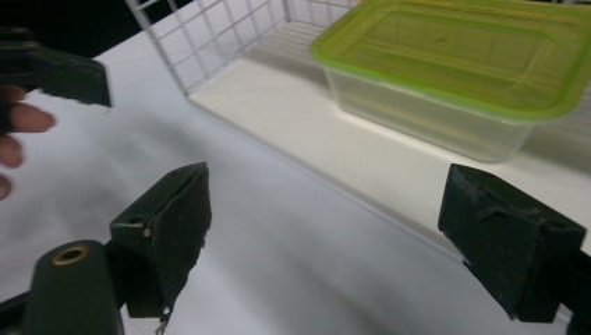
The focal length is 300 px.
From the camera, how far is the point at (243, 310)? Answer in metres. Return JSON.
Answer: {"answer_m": 0.169}
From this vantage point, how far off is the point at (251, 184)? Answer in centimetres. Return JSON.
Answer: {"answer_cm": 22.6}
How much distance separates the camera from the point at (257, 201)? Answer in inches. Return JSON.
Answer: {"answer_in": 8.5}
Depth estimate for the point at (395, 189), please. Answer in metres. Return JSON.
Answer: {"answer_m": 0.184}
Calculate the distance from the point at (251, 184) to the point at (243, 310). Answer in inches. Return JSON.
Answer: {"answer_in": 3.5}
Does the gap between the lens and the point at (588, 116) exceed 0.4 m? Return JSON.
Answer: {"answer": false}
